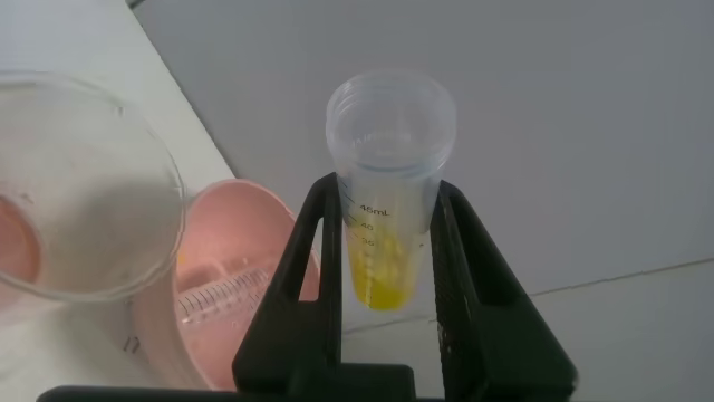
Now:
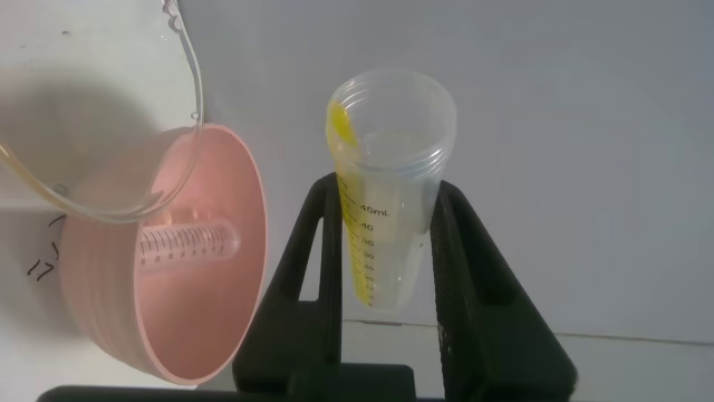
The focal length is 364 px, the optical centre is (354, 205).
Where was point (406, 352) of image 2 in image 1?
hidden
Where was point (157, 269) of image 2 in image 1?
[226, 317]
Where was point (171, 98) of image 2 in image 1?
[201, 167]
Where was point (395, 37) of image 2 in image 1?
[369, 33]
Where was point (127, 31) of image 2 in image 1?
[146, 128]
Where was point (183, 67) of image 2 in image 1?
[204, 137]
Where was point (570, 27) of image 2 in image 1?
out of view
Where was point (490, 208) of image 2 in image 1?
[533, 160]
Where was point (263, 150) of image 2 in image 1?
[295, 182]
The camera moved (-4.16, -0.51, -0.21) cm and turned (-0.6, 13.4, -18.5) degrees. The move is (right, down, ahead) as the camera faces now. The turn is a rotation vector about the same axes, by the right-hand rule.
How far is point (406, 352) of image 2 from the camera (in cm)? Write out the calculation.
In image 1: hidden, so can't triangulate
Depth by eye ≈ 40.8 cm
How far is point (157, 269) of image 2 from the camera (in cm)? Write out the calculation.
In image 1: (226, 317)
Lens distortion: small
With the camera's turn undone = (226, 317) rotated by (0.6, -13.4, 18.5) degrees = (87, 260)
Disparity in x = 87 − 157 = -70 px
Pixels from centre = 87 − 354 = -267 px
Depth = (focal length × move right − pixels from centre × move ahead) ÷ disparity = (364 × (-4.16) − (-267) × (-0.21)) ÷ (-70) = (-1514.24 − 56.07) ÷ (-70) = -1570.31 ÷ (-70) = 22.4 cm
